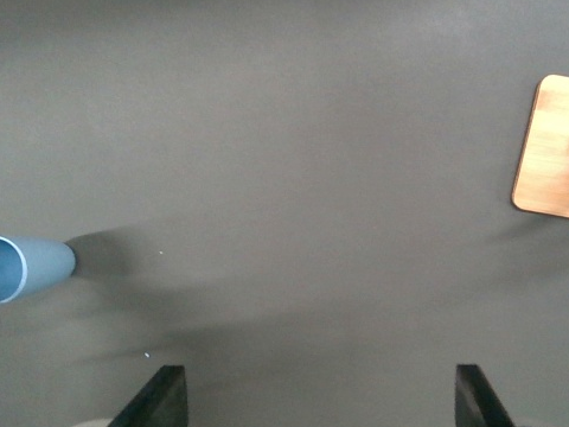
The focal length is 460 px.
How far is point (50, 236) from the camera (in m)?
0.637
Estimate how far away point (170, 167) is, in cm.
60.4
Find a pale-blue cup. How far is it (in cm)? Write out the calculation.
Pixel: (29, 265)
Edge pixels: (17, 236), (17, 297)
Apparent size = 297 - 236 = 61 px
True size ≈ 7.0 cm
Depth = focal length * true size / apparent size = 460 * 7.0 / 61 = 52.8 cm
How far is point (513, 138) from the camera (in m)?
0.556
